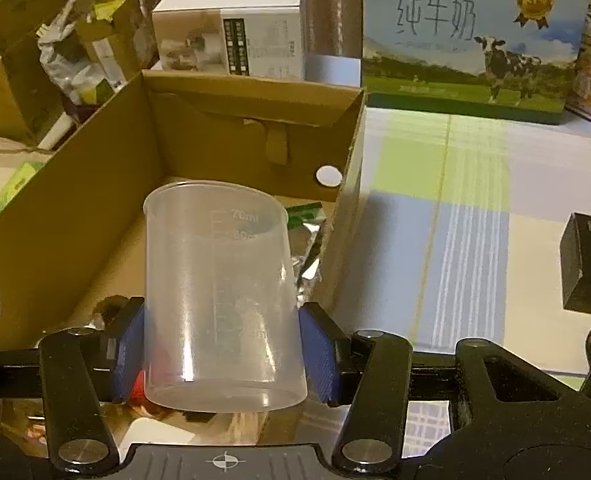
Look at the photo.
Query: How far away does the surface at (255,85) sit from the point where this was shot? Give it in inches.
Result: 15.4
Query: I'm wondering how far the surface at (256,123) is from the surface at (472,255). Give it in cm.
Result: 22.8
